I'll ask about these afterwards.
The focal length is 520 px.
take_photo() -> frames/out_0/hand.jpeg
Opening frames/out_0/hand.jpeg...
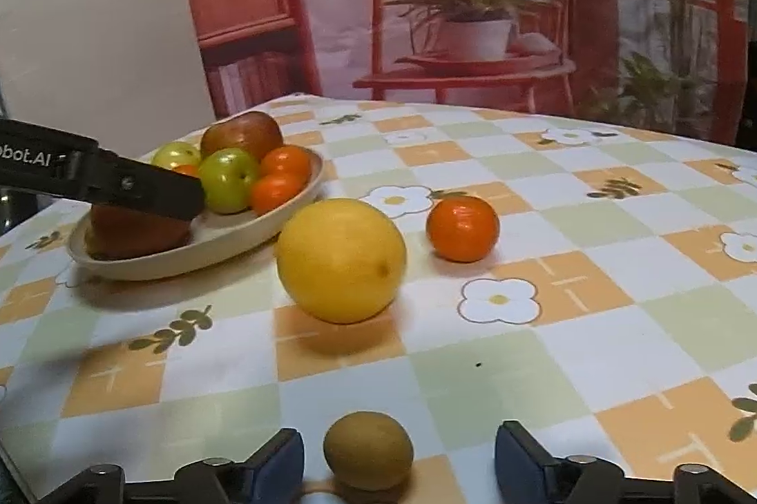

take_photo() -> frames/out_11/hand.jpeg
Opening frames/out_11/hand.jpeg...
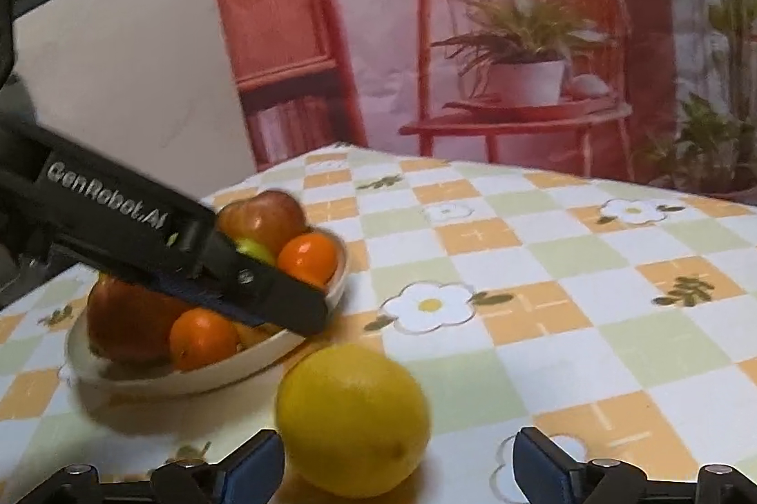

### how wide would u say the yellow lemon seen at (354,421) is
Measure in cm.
5.7 cm

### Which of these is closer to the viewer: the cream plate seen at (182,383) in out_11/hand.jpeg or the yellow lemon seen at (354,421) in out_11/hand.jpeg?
the yellow lemon

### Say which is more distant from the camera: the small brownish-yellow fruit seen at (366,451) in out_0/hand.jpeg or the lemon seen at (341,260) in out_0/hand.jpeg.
the lemon

